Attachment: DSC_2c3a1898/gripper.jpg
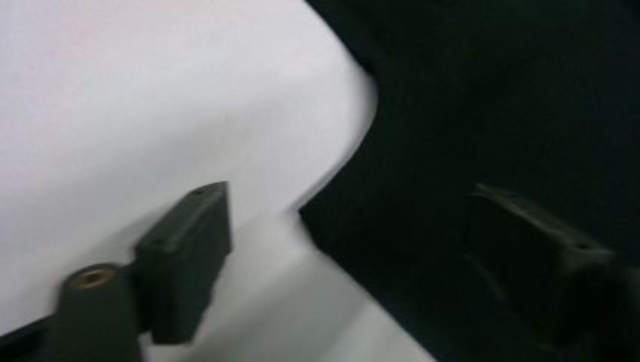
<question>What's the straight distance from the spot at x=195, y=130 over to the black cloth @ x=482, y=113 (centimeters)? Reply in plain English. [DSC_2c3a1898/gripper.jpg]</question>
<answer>Going straight from the spot at x=195, y=130 to the black cloth @ x=482, y=113 covers 13.9 centimetres.</answer>
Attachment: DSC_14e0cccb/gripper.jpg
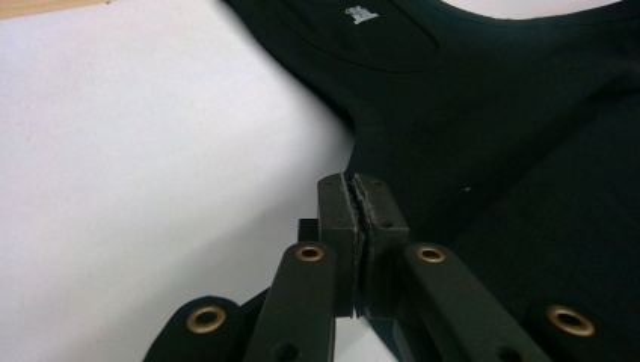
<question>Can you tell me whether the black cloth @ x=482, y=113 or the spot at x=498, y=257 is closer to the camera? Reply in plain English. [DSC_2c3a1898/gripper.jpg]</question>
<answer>Between the black cloth @ x=482, y=113 and the spot at x=498, y=257, the one closer to the camera is the spot at x=498, y=257.</answer>
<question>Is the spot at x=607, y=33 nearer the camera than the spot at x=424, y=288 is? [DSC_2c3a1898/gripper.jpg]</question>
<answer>no</answer>
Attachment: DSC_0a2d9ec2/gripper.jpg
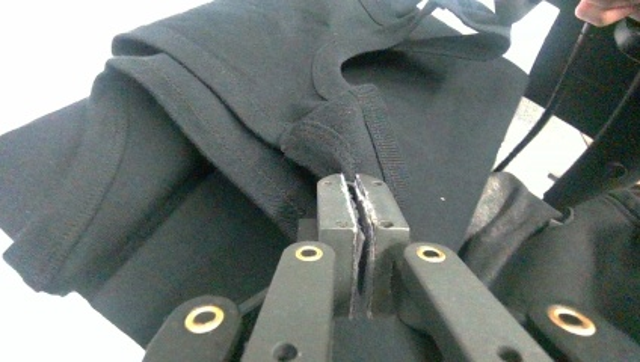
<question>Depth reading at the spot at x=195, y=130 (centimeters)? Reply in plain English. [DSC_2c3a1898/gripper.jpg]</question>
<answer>In camera coordinates, the spot at x=195, y=130 has a depth of 13.0 centimetres.</answer>
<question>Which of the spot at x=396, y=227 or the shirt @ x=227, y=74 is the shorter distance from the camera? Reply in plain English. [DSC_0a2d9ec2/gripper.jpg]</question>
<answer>In the depth comparison of the spot at x=396, y=227 and the shirt @ x=227, y=74, the closer one is the spot at x=396, y=227.</answer>
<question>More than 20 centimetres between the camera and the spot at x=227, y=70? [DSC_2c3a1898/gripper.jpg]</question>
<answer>no</answer>
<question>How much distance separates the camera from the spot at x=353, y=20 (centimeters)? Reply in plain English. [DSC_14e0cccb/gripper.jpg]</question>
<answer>The range from the camera to the spot at x=353, y=20 is 29.6 centimetres.</answer>
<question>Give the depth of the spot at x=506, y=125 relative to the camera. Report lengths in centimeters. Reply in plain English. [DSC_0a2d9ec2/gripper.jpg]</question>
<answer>Looking through the camera, the spot at x=506, y=125 is about 28.0 centimetres away.</answer>
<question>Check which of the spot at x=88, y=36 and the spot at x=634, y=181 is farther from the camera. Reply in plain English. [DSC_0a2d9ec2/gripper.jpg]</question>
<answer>As for the spot at x=88, y=36 and the spot at x=634, y=181, the farther away is the spot at x=634, y=181.</answer>
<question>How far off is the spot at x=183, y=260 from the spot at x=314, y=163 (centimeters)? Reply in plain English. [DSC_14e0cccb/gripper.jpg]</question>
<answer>The distance separating the spot at x=314, y=163 and the spot at x=183, y=260 is roughly 9.0 centimetres.</answer>
